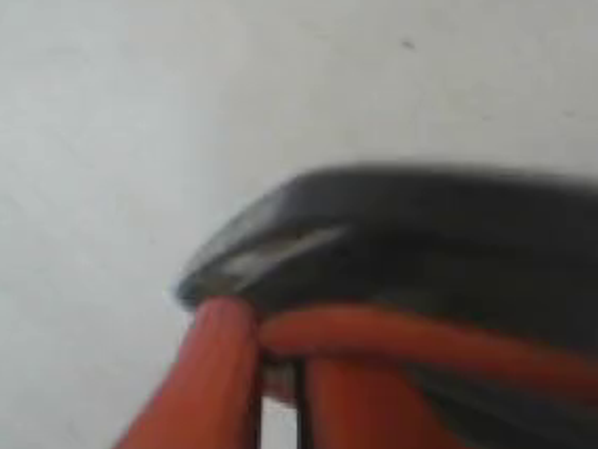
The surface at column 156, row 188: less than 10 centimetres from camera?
No.
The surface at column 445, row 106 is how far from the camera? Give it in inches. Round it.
7
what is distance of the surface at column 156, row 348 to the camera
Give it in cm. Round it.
23
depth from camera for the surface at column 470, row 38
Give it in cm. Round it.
18
